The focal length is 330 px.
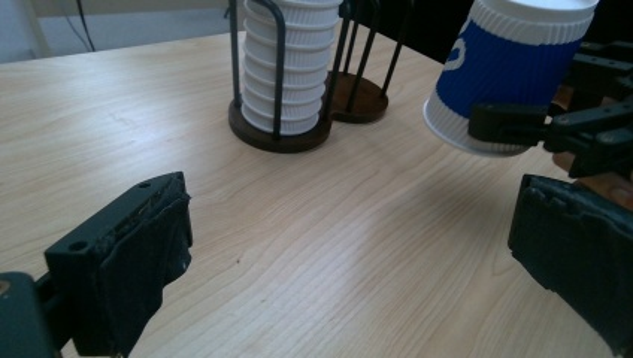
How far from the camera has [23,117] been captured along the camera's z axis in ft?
0.933

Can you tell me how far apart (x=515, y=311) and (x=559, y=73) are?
15.7 cm

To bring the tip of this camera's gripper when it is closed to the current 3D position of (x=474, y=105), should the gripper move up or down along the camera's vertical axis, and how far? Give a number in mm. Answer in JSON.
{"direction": "up", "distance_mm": 47}

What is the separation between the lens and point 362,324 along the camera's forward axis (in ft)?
0.653

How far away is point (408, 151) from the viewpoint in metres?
0.346

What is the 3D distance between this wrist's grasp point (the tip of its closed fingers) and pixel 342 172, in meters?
0.192

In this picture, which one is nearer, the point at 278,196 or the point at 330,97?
the point at 278,196

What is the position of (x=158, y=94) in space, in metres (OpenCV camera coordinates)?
(-0.168, -0.090, 0.345)

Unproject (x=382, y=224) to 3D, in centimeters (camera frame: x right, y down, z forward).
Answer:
(5.4, 3.7, 26.3)

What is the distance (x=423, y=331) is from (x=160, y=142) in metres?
0.259

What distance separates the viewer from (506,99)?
0.191 meters

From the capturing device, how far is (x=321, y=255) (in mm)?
231

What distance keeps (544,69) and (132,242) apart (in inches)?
8.45

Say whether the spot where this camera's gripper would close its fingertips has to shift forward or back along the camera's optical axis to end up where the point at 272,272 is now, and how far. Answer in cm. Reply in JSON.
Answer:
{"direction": "forward", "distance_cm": 10.4}

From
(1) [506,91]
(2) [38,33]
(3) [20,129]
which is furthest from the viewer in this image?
(2) [38,33]

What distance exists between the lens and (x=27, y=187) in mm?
231

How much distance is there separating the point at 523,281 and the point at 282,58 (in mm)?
249

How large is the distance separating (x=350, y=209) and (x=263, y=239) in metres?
0.077

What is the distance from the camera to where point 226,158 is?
290 millimetres

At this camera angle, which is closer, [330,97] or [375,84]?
[330,97]

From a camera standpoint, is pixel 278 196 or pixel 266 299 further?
pixel 278 196

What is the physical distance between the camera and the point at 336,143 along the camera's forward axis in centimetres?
33.4

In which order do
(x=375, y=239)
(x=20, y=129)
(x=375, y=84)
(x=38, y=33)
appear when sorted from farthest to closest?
(x=38, y=33) > (x=375, y=84) > (x=20, y=129) > (x=375, y=239)

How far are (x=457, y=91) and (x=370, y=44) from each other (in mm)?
135

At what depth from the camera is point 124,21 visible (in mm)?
2038

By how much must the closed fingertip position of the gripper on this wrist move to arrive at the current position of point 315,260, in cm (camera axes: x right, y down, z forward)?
(-1.0, 5.5, 11.6)

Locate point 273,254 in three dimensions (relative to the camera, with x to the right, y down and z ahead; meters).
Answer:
(-0.030, 0.052, 0.225)
